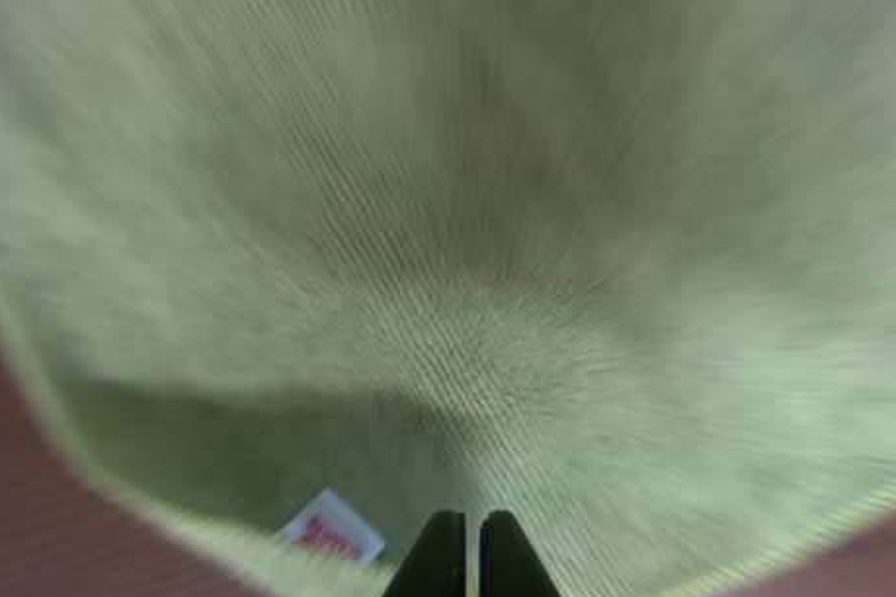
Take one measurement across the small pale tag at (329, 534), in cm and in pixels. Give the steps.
Real size ~ 1.8 cm
Endpoints: (303, 509), (358, 561)
Size in the image = sqrt((358 - 303)**2 + (561 - 509)**2) = 76 px
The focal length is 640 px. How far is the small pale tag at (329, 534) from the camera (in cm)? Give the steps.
Depth = focal length * real size / size in the image = 640 * 1.8 / 76 = 15.2 cm
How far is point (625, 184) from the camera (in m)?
0.13
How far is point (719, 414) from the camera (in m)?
0.14
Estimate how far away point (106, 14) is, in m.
0.14
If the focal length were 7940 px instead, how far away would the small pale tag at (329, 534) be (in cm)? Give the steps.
Depth = focal length * real size / size in the image = 7940 * 1.8 / 76 = 188.1 cm
